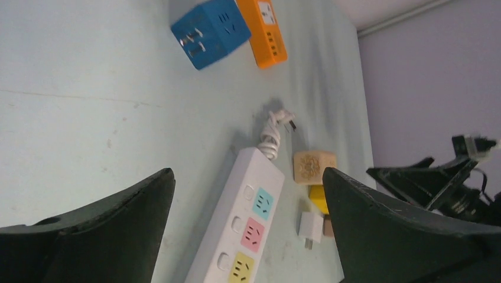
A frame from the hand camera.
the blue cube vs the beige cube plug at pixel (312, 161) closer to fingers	The blue cube
